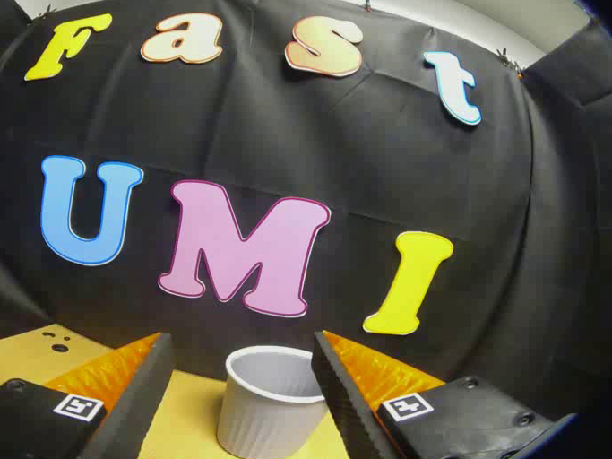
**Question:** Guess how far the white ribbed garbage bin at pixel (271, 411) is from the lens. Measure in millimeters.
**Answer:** 349 millimeters

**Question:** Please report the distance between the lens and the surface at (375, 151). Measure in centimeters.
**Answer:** 66.2 centimeters

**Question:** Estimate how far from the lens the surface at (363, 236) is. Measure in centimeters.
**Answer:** 67.3 centimeters

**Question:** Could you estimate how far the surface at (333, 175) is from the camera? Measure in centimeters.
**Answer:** 65.2 centimeters

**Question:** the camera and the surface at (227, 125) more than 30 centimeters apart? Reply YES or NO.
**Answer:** YES

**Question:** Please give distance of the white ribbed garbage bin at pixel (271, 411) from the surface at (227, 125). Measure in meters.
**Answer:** 0.662 meters

